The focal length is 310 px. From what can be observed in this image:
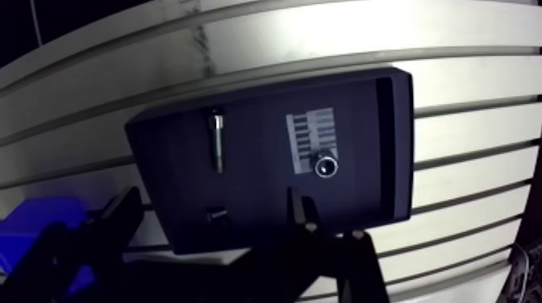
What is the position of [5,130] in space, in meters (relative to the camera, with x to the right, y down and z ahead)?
(-0.278, -0.031, 0.238)

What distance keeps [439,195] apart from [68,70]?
0.36m

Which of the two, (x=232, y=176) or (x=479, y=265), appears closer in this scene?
(x=232, y=176)

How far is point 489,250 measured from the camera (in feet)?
0.99

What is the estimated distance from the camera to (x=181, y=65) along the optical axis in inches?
8.64

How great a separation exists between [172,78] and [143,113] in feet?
0.11

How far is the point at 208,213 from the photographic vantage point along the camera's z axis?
0.863ft

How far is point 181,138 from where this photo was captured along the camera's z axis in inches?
9.42

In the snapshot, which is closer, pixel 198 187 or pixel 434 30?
pixel 434 30

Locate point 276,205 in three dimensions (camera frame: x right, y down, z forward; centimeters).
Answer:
(0.7, 3.9, 26.4)

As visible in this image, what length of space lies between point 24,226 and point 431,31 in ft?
1.28

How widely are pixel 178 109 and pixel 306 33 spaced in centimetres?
10.6

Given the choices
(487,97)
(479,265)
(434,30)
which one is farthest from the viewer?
(479,265)

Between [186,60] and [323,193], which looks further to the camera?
[323,193]

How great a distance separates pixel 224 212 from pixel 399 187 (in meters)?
0.15

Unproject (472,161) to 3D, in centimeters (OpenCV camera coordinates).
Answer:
(19.8, 0.2, 25.2)

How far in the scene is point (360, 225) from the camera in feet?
0.83

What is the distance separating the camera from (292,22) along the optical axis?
0.21 metres

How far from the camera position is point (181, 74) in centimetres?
22.2

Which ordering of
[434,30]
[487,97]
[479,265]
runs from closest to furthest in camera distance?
[434,30]
[487,97]
[479,265]

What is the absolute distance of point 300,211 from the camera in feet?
0.46

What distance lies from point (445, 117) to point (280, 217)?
6.73 inches

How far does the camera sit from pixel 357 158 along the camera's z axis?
24.4 cm
